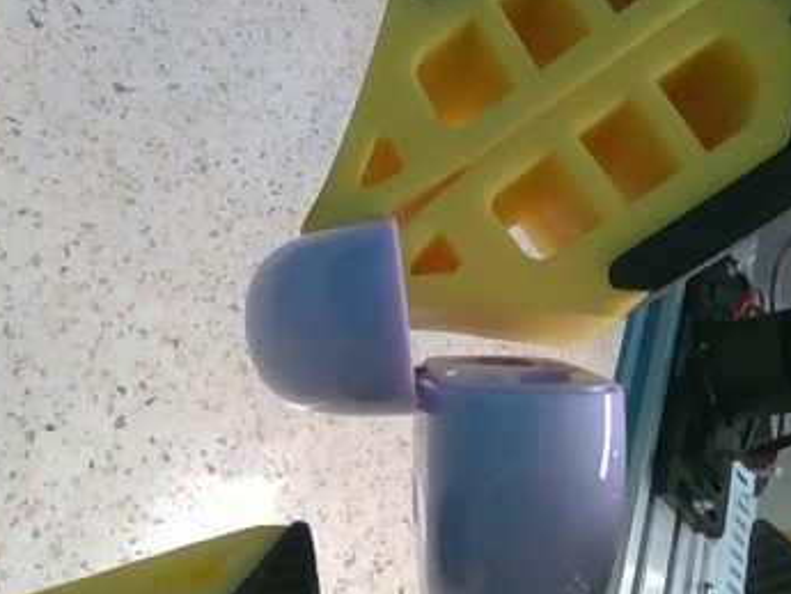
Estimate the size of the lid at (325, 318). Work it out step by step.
Physical size ~ 1.8 cm
Endpoints: (316, 233), (337, 413)
Apparent size = sqrt((337 - 316)**2 + (413 - 233)**2) = 181 px
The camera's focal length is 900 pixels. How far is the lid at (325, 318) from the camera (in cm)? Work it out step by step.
Depth = focal length * physical size / apparent size = 900 * 1.8 / 181 = 9.0 cm
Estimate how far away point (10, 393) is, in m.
0.249
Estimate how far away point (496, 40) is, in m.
0.106
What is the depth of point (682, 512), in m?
0.508
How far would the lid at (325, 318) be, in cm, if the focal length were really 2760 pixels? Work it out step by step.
Depth = focal length * physical size / apparent size = 2760 * 1.8 / 181 = 27.4 cm
